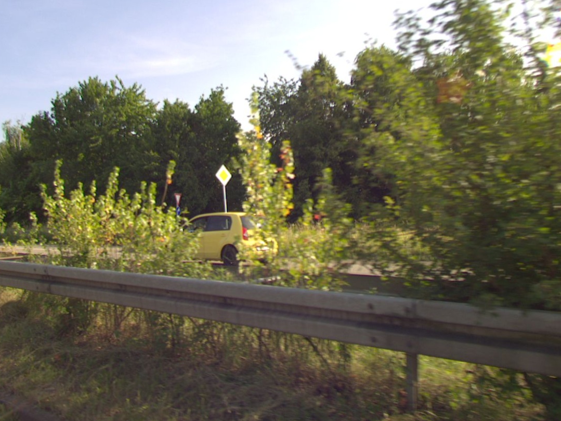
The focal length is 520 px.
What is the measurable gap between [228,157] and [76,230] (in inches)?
1368

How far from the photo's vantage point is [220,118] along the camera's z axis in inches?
1511

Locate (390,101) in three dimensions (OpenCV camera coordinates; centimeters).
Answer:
(61, -59, 295)

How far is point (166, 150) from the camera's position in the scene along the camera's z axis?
38155mm

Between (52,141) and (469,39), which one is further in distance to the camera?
(52,141)

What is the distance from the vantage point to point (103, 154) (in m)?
41.8

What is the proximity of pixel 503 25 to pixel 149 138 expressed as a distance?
3610 cm

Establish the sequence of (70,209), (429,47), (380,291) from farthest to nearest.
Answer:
(70,209)
(380,291)
(429,47)

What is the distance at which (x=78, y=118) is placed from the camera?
42.1m

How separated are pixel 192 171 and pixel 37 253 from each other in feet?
99.0

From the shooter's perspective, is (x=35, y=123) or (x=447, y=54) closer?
(x=447, y=54)

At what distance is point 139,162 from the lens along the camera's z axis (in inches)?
1415

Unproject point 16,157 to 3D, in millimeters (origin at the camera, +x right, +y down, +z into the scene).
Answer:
(-23801, -4595, 45191)

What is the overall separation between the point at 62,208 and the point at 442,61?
4.11m

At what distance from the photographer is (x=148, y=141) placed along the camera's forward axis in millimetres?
38889

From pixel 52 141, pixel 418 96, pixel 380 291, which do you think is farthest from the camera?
pixel 52 141

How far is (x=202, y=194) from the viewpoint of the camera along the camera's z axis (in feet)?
123

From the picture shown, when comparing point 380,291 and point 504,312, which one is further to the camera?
point 380,291

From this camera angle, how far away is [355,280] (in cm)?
355

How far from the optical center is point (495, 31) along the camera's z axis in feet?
8.02

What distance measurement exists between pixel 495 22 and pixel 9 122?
5812cm

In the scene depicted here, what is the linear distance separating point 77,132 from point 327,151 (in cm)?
1990

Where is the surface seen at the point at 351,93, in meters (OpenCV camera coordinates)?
(0.35, -0.57, 2.66)
